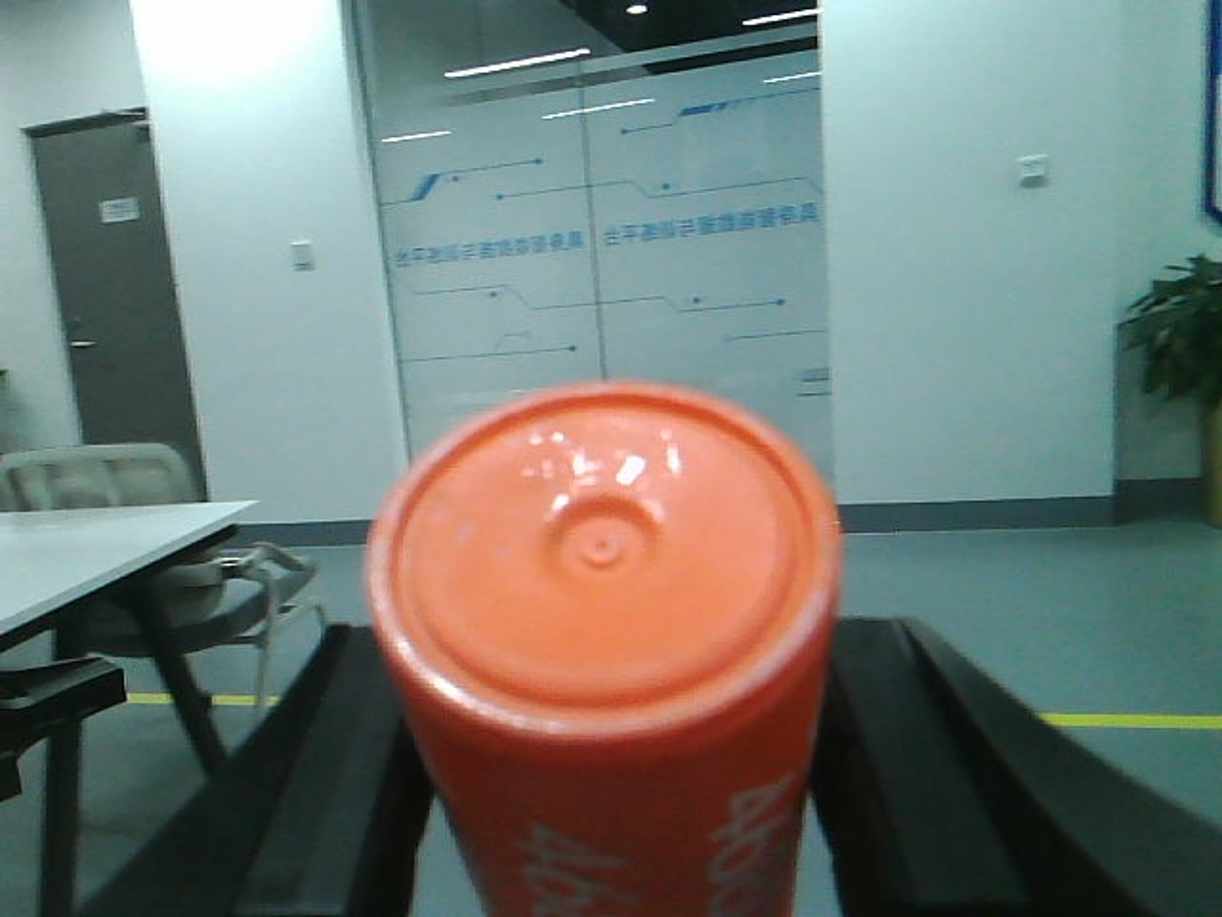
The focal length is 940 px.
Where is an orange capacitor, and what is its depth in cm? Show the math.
Location: (602, 631)
Edge pixels: (380, 650), (829, 650)
Size in pixels = 829 − 380 = 449 px
True size ≈ 3.9 cm
Distance from the camera = focal length × true size ÷ size in pixels = 940 × 3.9 ÷ 449 = 8.2 cm
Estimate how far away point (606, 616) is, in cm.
8.3
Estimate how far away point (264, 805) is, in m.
0.08
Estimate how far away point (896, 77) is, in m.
3.19
